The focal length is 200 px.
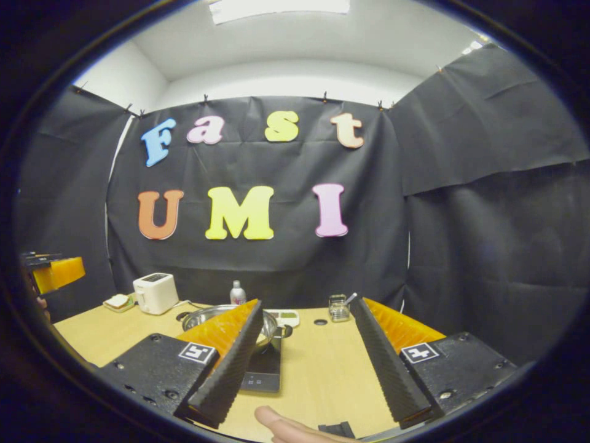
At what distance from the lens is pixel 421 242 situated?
2.720 ft

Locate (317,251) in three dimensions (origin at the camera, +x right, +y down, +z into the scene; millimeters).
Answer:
(112, 174, 977)

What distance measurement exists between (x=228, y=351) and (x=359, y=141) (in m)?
1.24

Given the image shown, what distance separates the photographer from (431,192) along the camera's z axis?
0.77 meters

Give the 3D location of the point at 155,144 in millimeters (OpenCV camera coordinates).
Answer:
(-943, -588, 969)

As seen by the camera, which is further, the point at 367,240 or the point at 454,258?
the point at 367,240

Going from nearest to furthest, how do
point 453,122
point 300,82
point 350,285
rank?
1. point 453,122
2. point 350,285
3. point 300,82

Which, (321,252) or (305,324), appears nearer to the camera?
(305,324)

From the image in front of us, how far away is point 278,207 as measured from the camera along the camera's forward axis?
3.358ft

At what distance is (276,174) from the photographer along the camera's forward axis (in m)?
1.05

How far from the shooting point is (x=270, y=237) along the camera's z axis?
3.277ft

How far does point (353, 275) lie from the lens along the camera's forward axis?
0.96m

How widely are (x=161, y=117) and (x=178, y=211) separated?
89.5 centimetres

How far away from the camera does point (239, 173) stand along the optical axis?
103.5cm

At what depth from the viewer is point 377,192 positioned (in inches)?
39.21

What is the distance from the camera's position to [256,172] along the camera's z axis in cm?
104.7

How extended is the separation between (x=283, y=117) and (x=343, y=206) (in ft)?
2.45

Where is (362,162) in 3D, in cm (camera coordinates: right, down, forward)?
(37.5, -37.6, 101.1)

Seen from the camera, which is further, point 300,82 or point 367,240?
point 300,82

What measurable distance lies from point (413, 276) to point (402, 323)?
968mm

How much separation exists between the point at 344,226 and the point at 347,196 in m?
0.18

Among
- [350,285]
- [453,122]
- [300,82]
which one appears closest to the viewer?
[453,122]

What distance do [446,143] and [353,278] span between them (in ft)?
3.00
